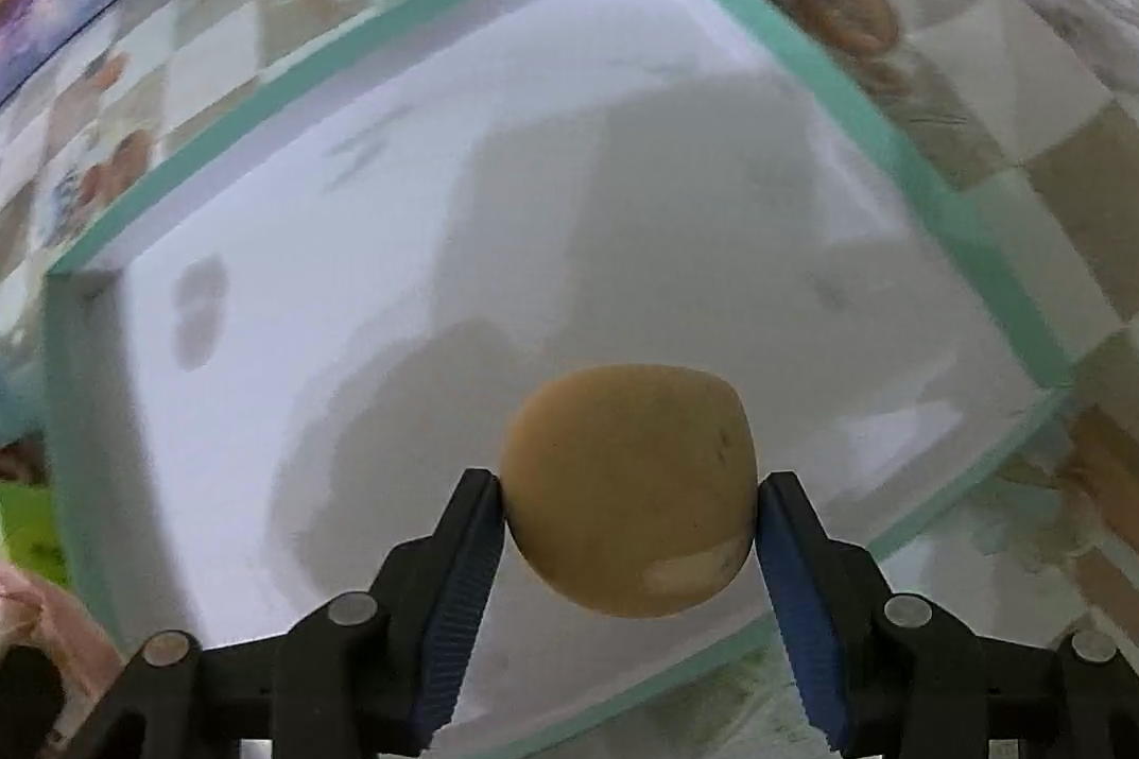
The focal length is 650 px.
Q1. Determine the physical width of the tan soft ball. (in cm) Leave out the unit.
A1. 4.5

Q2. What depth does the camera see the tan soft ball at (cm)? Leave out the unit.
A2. 11.0

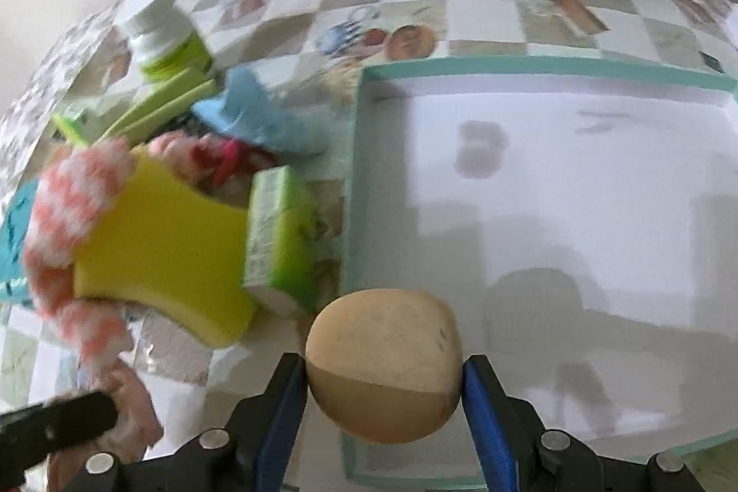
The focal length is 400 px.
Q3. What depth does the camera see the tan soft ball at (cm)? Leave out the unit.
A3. 11.0

